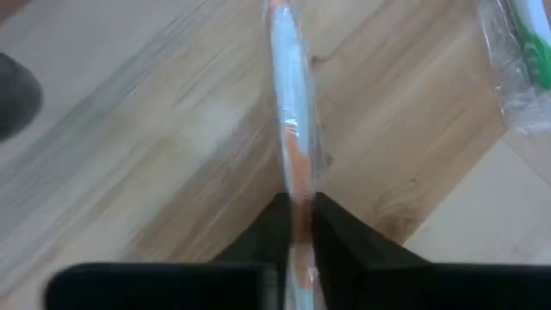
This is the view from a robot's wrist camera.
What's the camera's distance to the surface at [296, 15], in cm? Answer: That's 10.5cm.
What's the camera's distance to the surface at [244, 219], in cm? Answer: That's 10.3cm.
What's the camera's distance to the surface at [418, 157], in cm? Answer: That's 10.4cm.
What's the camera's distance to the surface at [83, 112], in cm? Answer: That's 10.3cm.
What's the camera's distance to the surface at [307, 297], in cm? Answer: That's 10.0cm.
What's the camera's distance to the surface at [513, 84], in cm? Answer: That's 10.5cm.
